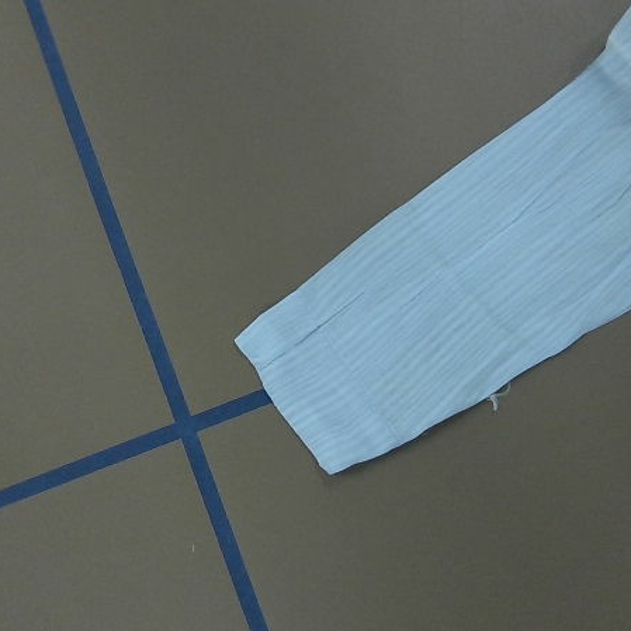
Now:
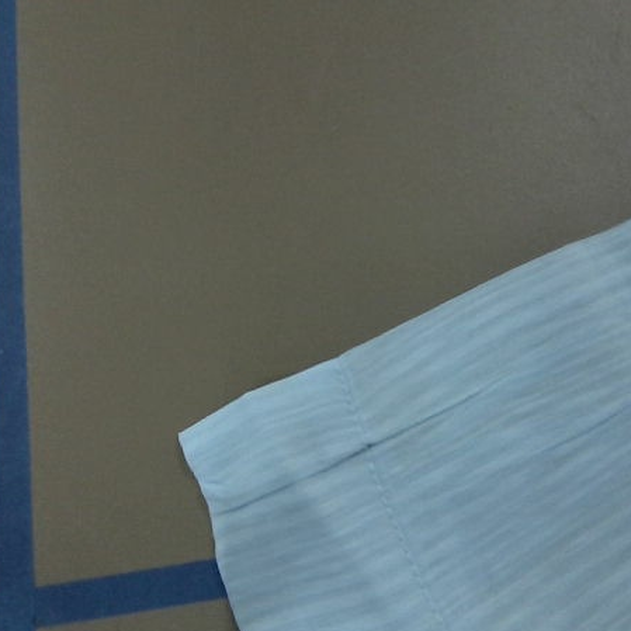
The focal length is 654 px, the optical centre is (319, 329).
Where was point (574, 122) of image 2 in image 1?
[387, 147]
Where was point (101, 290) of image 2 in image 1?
[181, 283]
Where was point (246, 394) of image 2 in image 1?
[259, 316]
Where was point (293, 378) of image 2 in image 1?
[278, 304]
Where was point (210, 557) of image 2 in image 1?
[261, 387]
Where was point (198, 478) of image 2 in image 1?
[247, 356]
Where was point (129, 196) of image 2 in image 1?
[181, 234]
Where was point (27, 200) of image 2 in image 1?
[133, 247]
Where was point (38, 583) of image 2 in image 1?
[192, 414]
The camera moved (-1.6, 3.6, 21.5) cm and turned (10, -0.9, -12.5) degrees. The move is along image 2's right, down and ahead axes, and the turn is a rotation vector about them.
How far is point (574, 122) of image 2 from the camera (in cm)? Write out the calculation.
Same point in image 1: (387, 147)
Lens distortion: small
Without the rotation = (387, 147) rotated by (-10, 0.9, 12.5) degrees = (420, 284)
Shift in y = 284 − 122 = 162 px
Pixels from centre = 284 − 329 = -45 px
Depth = (focal length × move down − pixels from centre × move ahead) / shift = (654 × 3.6 − (-45) × 21.5) / 162 = (2354.4 − (-967.5)) / 162 = 3321.9 / 162 = 20.5 cm
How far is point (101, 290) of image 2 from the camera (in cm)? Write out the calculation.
Same point in image 1: (181, 283)
Lens distortion: small
Without the rotation = (181, 283) rotated by (-10, 0.9, 12.5) degrees = (193, 369)
Shift in x = 193 − 101 = 92 px
Pixels from centre = 193 − 319 = -126 px
Depth = (focal length × move right − pixels from centre × move ahead) / shift = (654 × (-1.6) − (-126) × 21.5) / 92 = (-1046.4 − (-2709)) / 92 = 1662.6 / 92 = 18.1 cm
